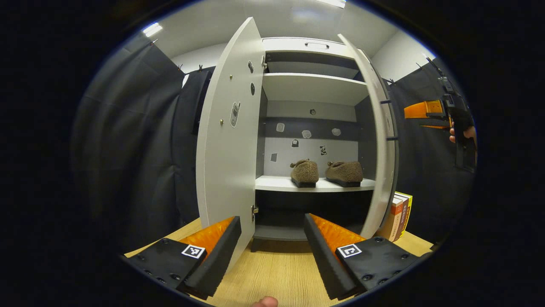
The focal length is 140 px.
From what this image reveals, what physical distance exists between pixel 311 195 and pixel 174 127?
40.44 inches

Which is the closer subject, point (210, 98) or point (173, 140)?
point (210, 98)

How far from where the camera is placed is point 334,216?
0.573 m

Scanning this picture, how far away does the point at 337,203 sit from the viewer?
64.3 cm

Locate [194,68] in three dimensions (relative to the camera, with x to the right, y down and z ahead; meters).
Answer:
(-0.718, -0.912, 0.860)

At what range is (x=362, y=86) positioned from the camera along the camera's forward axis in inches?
15.61

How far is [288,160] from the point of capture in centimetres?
68.9

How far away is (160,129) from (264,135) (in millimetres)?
727

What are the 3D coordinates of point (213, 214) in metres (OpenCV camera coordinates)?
(-0.082, 0.093, 0.162)

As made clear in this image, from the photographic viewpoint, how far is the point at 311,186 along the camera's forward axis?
1.242 feet

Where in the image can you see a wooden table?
(276,268)

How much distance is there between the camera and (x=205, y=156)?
0.149m

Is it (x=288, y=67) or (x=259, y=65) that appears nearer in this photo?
(x=259, y=65)

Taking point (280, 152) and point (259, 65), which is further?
point (280, 152)

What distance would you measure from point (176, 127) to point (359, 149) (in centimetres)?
118.0

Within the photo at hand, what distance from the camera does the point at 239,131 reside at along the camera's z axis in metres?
0.261

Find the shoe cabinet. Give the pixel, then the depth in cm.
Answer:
(313, 87), 50.1 cm

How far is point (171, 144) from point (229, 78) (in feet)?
2.848

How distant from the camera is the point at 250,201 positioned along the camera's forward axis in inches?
14.17
